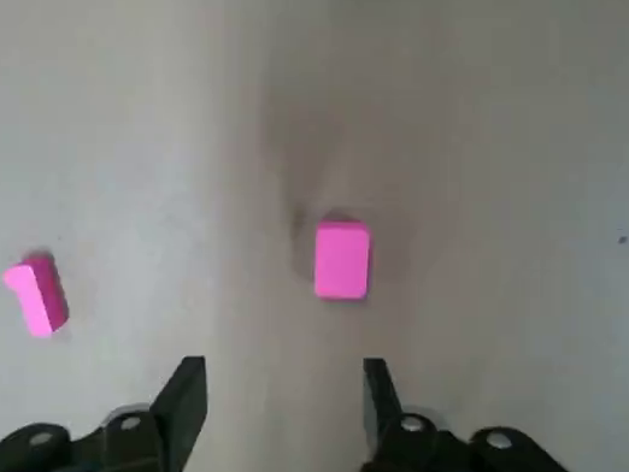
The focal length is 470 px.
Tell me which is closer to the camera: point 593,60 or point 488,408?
point 593,60

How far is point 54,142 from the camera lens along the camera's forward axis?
213 mm

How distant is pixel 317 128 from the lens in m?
0.207

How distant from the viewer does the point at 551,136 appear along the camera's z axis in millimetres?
203

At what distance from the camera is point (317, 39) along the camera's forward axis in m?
0.196

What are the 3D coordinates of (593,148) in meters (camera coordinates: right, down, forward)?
(0.123, -0.038, 0.204)

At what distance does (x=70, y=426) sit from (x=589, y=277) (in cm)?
28.0

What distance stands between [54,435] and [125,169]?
139mm

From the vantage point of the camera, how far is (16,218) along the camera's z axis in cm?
22.4

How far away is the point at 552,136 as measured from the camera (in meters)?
0.203

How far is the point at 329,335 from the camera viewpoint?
23.4cm

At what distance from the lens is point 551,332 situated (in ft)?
0.751

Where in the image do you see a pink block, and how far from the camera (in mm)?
(341, 258), 209 mm

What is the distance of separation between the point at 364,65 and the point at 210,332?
0.148 meters

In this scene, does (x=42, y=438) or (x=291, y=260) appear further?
(x=291, y=260)

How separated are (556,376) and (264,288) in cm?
15.3

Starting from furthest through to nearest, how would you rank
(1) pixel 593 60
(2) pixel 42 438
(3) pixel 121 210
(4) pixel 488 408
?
(4) pixel 488 408 > (3) pixel 121 210 > (1) pixel 593 60 > (2) pixel 42 438

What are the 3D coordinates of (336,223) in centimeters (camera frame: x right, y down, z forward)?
(1.0, -0.6, 21.4)
